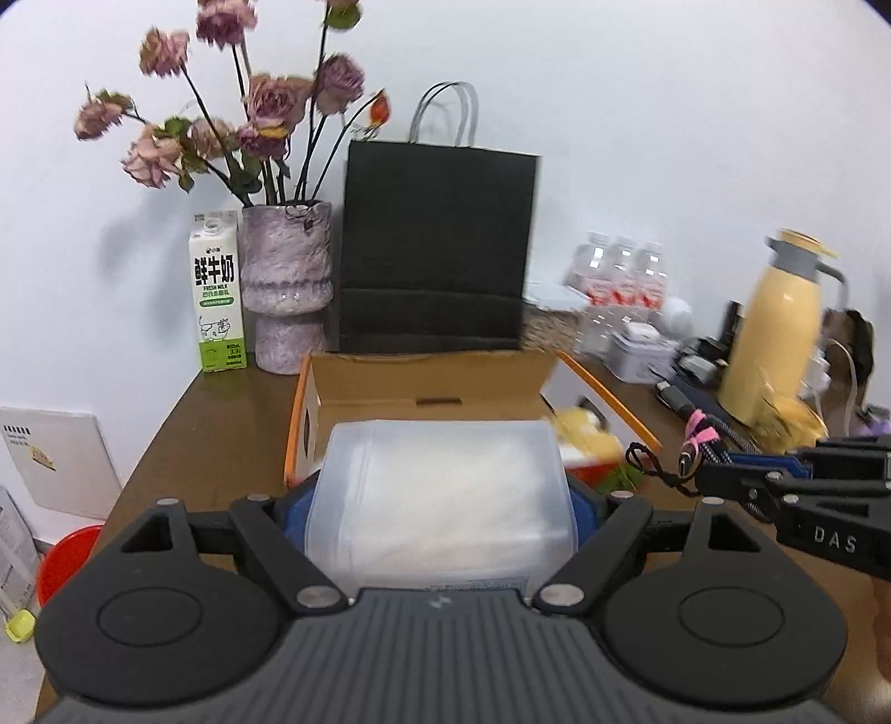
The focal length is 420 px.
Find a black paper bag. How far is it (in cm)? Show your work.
Location: (437, 251)
Endpoints: (339, 244), (527, 259)
Span in pixels = sqrt((527 - 339)^2 + (259 - 244)^2) = 189 px
True span ≈ 24.5 cm
Distance = focal length * true span / span in pixels = 420 * 24.5 / 189 = 54.4 cm
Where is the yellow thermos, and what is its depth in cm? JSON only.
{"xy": [780, 323], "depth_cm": 44.5}
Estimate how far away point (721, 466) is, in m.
0.174
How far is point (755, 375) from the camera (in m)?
0.488
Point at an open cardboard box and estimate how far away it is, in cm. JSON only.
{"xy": [429, 385], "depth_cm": 50.9}
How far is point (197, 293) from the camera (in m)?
0.492
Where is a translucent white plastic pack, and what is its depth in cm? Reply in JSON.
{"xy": [440, 496], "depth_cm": 11.7}
